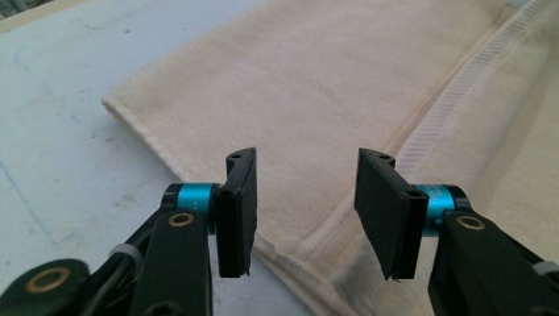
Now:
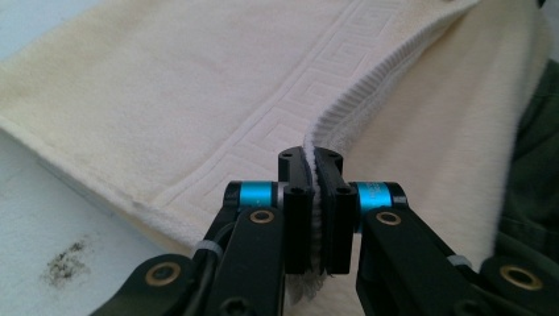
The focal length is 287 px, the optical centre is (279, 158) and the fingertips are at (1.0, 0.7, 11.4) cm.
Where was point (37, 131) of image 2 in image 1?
[173, 149]
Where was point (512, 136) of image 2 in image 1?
out of view
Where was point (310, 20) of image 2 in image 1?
[429, 61]
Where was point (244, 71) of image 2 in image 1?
[363, 106]
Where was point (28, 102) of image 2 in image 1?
[163, 115]
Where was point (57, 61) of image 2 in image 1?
[186, 75]
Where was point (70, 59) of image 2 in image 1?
[196, 74]
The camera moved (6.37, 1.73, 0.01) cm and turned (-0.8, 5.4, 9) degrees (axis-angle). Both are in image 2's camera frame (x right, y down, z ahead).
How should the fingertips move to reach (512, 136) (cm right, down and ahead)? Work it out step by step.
Match in image 1: out of view, so can't triangulate
Depth ≈ 18.4 cm
Right of the camera ≈ 15.1 cm
Down from the camera ≈ -1.4 cm
From the fingertips = (right, down, depth) − fingertips = (15.1, -1.4, 18.4) − (1.0, 0.7, 11.4) = (14.1, -2.1, 7.0) cm
Would the fingertips close on that exact spot? no
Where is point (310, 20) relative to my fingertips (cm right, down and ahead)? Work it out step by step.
Match in image 1: (429, 61)
Lens distortion: small
Without the rotation = (429, 61) rotated by (0.8, -5.4, -9) degrees = (380, 41)
Shift in x = 380 − 310 = 70 px
Pixels from centre = 380 − 279 = 101 px
Depth = (focal length × move right − pixels from centre × move ahead) / shift = (287 × 6.37 − 101 × 0.01) / 70 = (1828.19 − 1.01) / 70 = 1827.18 / 70 = 26.1 cm
Right of the camera = (x − centre x) × depth / focal length = (310 − 279) × 26.1 / 287 = 2.8 cm
Down from the camera = (y − centre y) × depth / focal length = (20 − 158) × 26.1 / 287 = -12.5 cm
From the fingertips = (right, down, depth) − fingertips = (2.8, -12.5, 26.1) − (1.0, 0.7, 11.4) = (1.8, -13.2, 14.7) cm
Would the fingertips close on that exact spot? no
